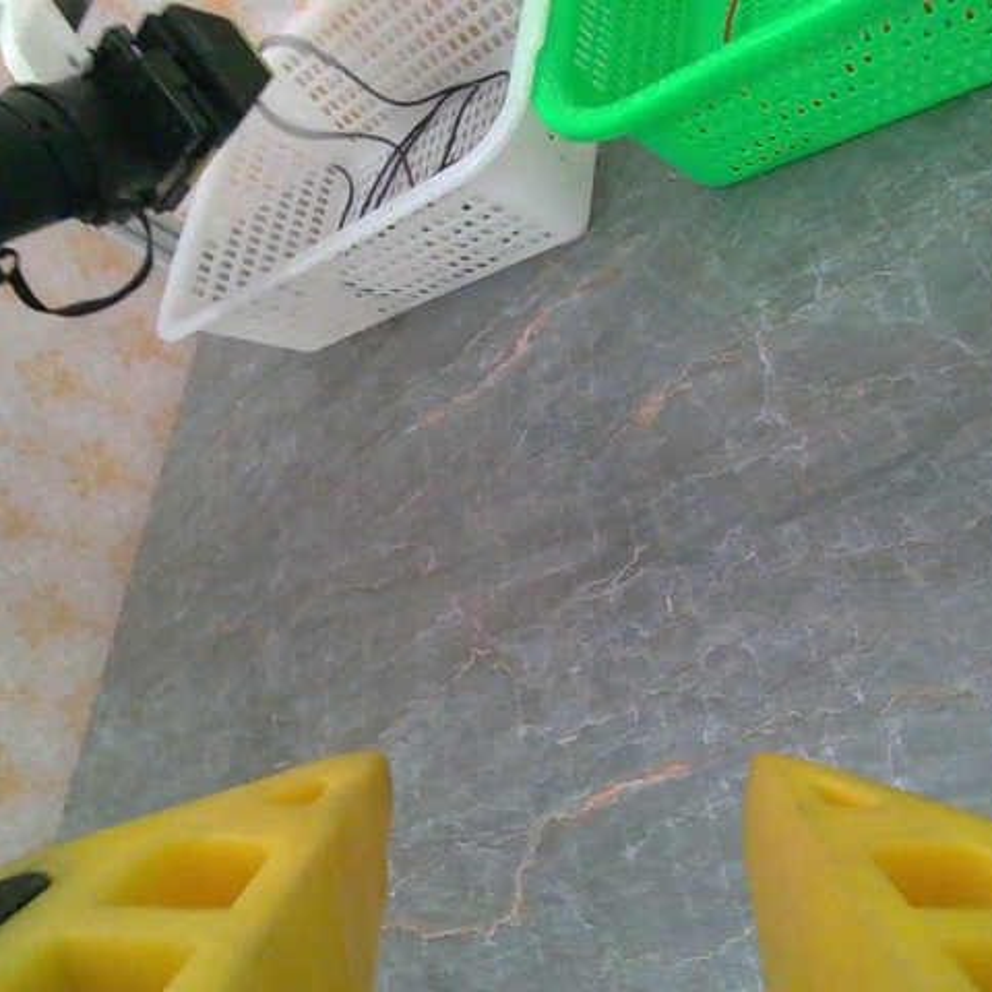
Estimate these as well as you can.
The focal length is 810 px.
1. Please tell me the depth of the green basket seen at (827, 63) as seen from the camera. A rough figure will do. Answer in a sentence.
In this image, the depth of the green basket seen at (827, 63) is roughly 310 mm.
2. what correction lines the end effector up with the green basket seen at (827, 63)? horizontal and vertical
A rough figure will do. Answer in a sentence.
The end effector points straight at the green basket seen at (827, 63) after shifting 100 mm right and 85 mm up.
